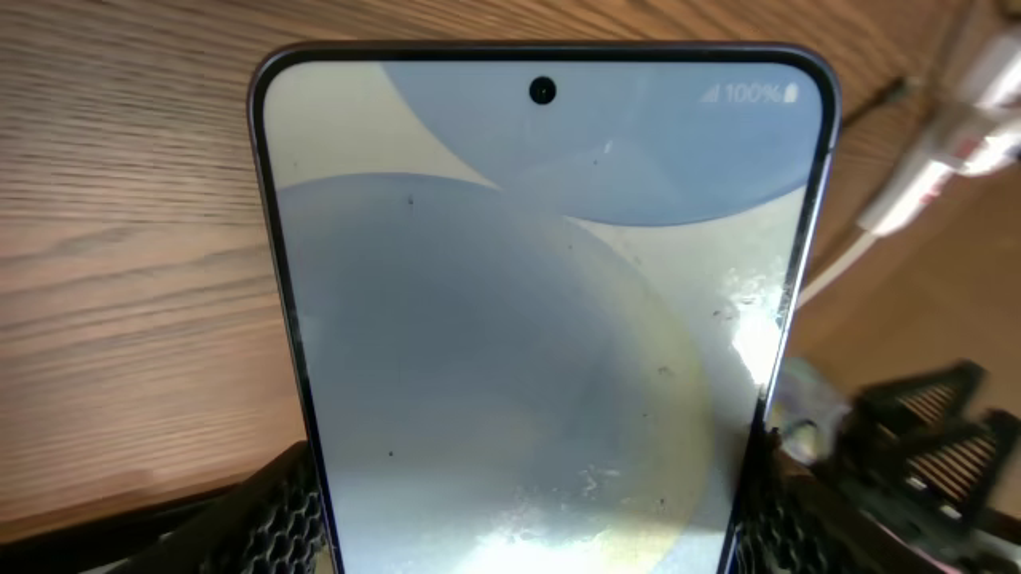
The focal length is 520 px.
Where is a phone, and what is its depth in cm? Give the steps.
Location: (540, 200)
Edge pixels: (284, 308), (790, 308)
Apparent span = 790 - 284 = 506 px
True span ≈ 7.3 cm
Depth = focal length * true span / apparent span = 520 * 7.3 / 506 = 7.5 cm
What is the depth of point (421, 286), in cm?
7.4
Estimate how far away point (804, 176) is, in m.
0.067
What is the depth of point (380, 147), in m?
0.067
